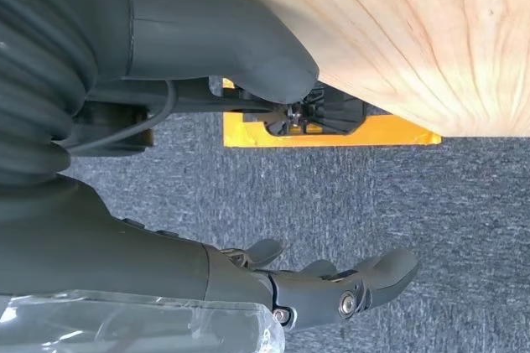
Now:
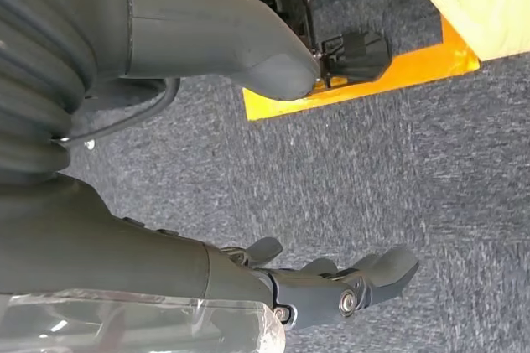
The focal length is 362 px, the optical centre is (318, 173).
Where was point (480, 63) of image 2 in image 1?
[442, 138]
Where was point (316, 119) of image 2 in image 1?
[288, 158]
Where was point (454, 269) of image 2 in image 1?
[394, 319]
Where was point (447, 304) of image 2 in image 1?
[383, 351]
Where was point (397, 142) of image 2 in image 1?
[359, 194]
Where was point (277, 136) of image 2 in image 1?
[250, 166]
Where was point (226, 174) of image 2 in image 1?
[194, 193]
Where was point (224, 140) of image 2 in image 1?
[197, 160]
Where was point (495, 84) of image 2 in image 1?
[452, 159]
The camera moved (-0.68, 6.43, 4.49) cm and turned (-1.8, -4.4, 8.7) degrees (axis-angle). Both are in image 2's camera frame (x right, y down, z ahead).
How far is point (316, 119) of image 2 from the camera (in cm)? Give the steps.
In image 1: (288, 158)
Lens distortion: small
Without the rotation = (288, 158) rotated by (1.8, 4.4, -8.7) degrees = (313, 149)
Parallax in y = 149 - 119 = 30 px
Pixels from centre = 149 - 173 = -24 px
Depth = (focal length * move down - pixels from centre * move ahead) / parallax = (362 * 6.43 - (-24) * 4.49) / 30 = (2327.66 - (-107.76)) / 30 = 2435.42 / 30 = 81.2 cm
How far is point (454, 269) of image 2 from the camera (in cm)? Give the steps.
In image 1: (394, 319)
Lens distortion: small
Without the rotation = (394, 319) rotated by (1.8, 4.4, -8.7) degrees = (443, 294)
Parallax in y = 294 - 269 = 25 px
Pixels from centre = 294 - 173 = 121 px
Depth = (focal length * move down - pixels from centre * move ahead) / parallax = (362 * 6.43 - 121 * 4.49) / 25 = (2327.66 - 543.29) / 25 = 1784.37 / 25 = 71.4 cm
